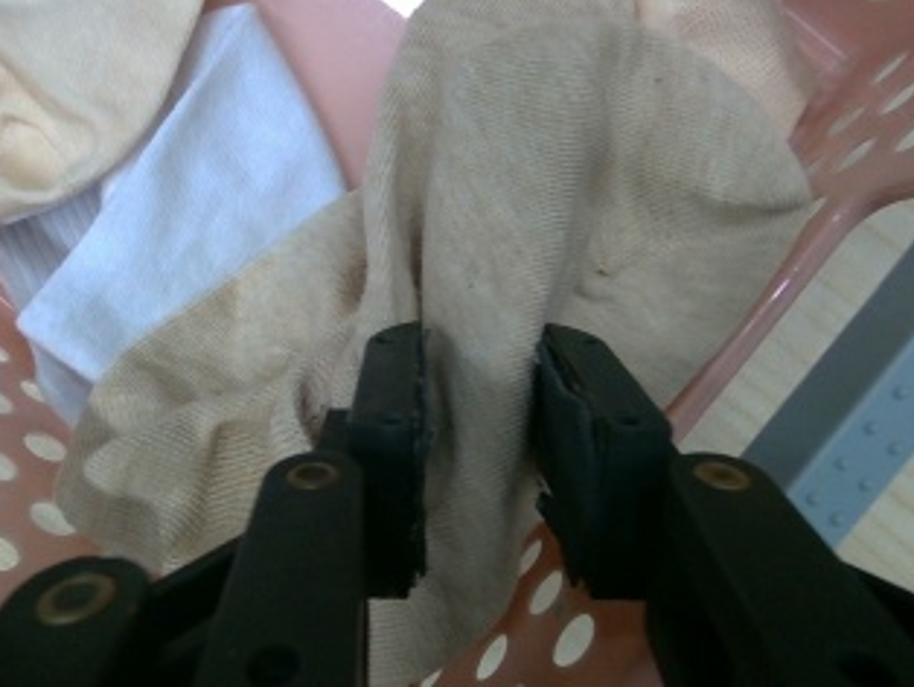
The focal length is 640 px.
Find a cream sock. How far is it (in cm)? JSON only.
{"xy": [7, 80], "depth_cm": 14.2}
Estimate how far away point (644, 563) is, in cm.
7.5
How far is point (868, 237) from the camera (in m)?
0.165
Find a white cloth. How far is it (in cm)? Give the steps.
Position in the image: (231, 176)
Endpoints: (18, 322), (295, 87)
Size in the image = sqrt((295 - 18)**2 + (322 - 87)**2) = 363 px
Physical size ~ 8.2 cm
Depth = focal length * physical size / size in the image = 640 * 8.2 / 363 = 14.5 cm
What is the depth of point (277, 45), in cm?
16.4
